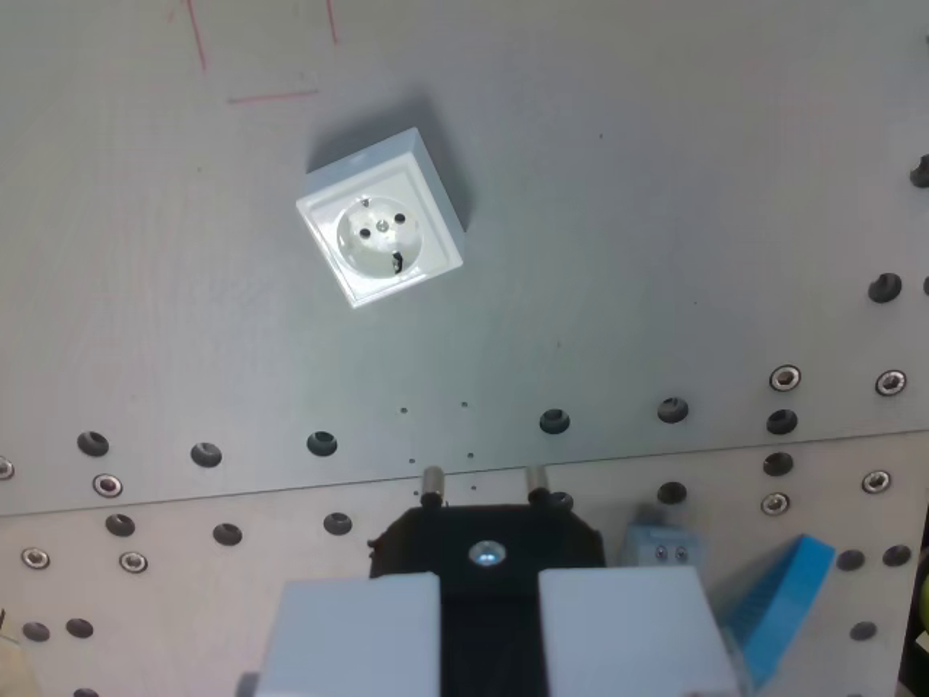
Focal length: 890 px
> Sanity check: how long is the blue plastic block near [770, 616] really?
close to 8.5 cm
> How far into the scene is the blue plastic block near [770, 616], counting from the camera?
The depth is 56.3 cm.
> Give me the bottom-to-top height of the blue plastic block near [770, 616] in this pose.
Its top is 3.9 cm up.
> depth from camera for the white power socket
Approximately 43.0 cm.
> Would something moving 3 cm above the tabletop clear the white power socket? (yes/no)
No
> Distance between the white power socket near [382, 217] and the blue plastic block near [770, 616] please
Just about 35.2 cm.
